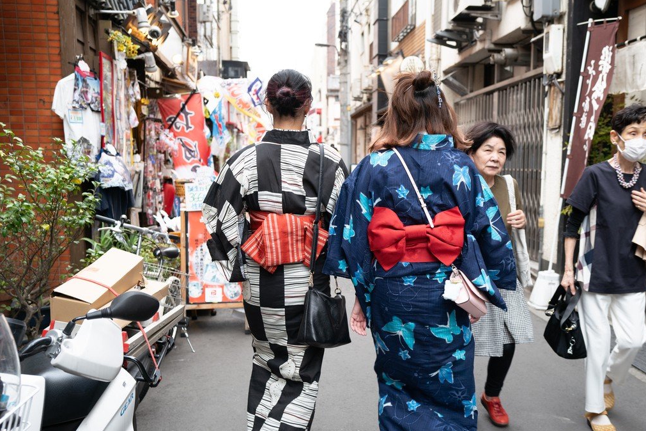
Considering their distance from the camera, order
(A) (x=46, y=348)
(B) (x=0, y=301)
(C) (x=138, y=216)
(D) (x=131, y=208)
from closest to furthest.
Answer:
(A) (x=46, y=348), (B) (x=0, y=301), (D) (x=131, y=208), (C) (x=138, y=216)

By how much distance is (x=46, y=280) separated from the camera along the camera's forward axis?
479 cm

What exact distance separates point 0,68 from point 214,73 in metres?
19.7

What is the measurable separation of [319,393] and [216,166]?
11.6 meters

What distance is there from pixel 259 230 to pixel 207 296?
3666mm

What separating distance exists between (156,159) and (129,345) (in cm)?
776

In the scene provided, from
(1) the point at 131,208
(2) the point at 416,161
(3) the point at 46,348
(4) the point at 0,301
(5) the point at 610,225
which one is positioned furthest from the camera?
(1) the point at 131,208

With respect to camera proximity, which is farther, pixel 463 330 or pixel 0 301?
pixel 0 301

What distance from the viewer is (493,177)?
403cm

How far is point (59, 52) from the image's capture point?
662 cm

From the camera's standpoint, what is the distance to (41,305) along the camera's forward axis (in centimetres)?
480

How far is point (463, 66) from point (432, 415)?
39.9ft

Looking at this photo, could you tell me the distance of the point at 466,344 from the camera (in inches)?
118

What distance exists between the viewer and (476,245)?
116 inches

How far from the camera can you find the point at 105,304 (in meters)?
3.86

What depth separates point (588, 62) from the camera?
7.27 metres

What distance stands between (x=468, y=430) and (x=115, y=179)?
5.02 meters

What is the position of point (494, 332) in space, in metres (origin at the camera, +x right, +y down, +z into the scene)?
(1.05, 0.72, 3.74)

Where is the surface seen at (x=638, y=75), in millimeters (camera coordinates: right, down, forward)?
(3310, -1463, 6478)

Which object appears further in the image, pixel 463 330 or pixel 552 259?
pixel 552 259

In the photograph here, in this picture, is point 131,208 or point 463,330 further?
point 131,208

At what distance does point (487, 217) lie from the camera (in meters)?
2.96

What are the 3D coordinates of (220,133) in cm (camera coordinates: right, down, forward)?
(-204, -164, 1265)
